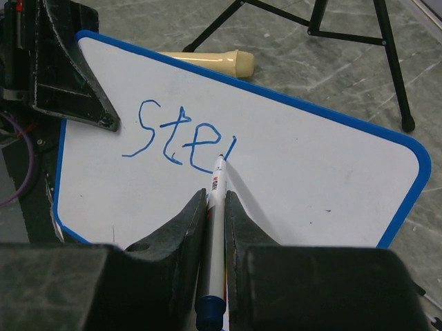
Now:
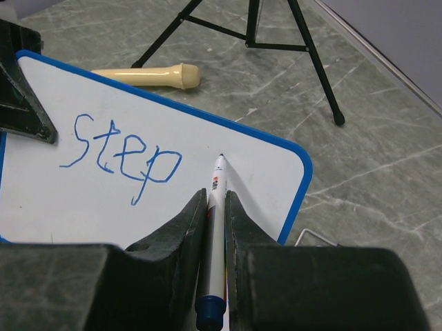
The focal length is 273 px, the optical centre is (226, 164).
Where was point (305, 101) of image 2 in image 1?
[369, 100]
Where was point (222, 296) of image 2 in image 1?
on the gripper
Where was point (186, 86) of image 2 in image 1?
[239, 75]
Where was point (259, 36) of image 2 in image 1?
[323, 23]
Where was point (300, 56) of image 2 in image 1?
[369, 47]
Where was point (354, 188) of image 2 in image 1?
[417, 205]
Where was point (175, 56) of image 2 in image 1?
[229, 41]
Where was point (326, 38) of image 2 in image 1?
[402, 27]
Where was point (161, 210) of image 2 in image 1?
hidden
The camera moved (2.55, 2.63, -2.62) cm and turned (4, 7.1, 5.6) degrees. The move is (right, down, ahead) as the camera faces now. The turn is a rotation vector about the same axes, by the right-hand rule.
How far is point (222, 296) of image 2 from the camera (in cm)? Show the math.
Same point in image 1: it moves with the camera, so can't triangulate
Estimated depth ≈ 8.1 cm
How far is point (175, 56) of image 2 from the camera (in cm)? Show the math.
Same point in image 1: (229, 41)
Lens distortion: small
Corrected for the turn = (229, 41) rotated by (-4, -7.1, -5.6) degrees = (185, 64)
Disparity in x = 185 - 175 = 10 px
Pixels from centre = 185 - 226 = -41 px
Depth = (focal length · move right - pixels from centre · move ahead) / disparity = (273 · 2.55 - (-41) · (-2.62)) / 10 = (696.15 - 107.42) / 10 = 588.73 / 10 = 58.9 cm
